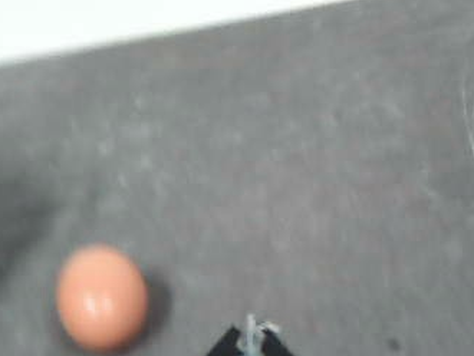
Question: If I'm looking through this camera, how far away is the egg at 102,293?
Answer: 30.5 centimetres

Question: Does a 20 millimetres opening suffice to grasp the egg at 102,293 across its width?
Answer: no

